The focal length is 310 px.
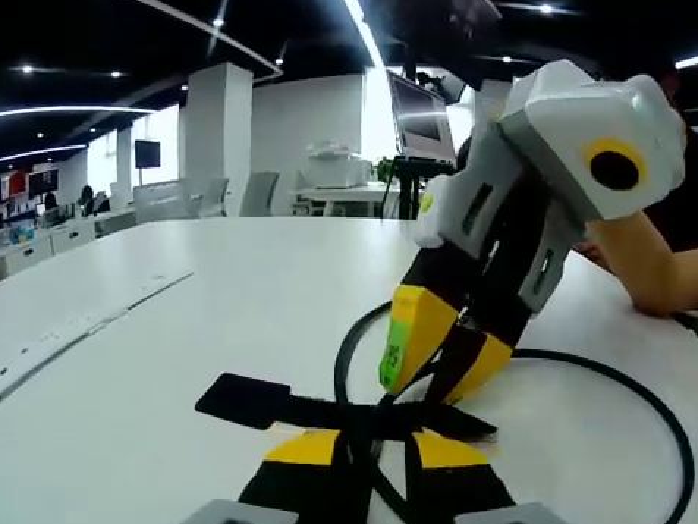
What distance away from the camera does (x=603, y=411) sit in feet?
0.372

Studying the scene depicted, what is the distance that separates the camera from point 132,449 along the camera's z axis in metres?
0.102

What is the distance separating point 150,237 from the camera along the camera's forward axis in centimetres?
64.5

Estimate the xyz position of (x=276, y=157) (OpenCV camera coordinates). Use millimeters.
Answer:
(-1174, -1683, 4722)

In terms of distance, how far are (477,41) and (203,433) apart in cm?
118.3

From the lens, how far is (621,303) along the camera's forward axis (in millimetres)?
244

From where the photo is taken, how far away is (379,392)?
15.5 cm

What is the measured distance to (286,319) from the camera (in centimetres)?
24.2

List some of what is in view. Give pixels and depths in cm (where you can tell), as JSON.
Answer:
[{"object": "black charging cable", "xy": [685, 451]}, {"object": "black Velcro strap", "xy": [244, 402], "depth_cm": 14.4}, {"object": "long white strip", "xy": [82, 328]}, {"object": "white round table", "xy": [98, 466]}]

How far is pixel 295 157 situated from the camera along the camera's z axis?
465.9cm

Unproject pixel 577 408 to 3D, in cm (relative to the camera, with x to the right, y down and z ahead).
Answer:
(12.4, 7.8, 12.2)

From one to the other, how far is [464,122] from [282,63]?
2914 millimetres

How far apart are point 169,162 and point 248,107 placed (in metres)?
1.923

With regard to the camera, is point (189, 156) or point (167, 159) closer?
point (189, 156)

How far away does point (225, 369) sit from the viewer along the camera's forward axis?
0.572 feet

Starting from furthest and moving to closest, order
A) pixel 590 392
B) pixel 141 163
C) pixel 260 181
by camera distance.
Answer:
pixel 141 163, pixel 260 181, pixel 590 392

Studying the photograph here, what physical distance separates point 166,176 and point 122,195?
105.06 inches

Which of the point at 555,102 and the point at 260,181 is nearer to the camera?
the point at 555,102
